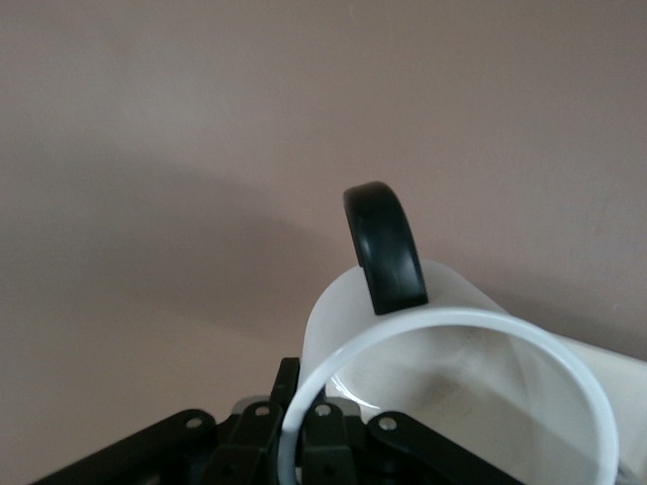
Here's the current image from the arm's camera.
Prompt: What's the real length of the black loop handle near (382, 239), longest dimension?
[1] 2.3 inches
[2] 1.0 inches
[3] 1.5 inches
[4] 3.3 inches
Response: 3

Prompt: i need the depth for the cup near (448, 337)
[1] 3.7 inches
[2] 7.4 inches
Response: 2

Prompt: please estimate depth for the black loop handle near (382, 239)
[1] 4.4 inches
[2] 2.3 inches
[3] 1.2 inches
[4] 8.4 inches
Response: 1

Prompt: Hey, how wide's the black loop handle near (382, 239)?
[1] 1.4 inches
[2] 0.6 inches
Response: 2

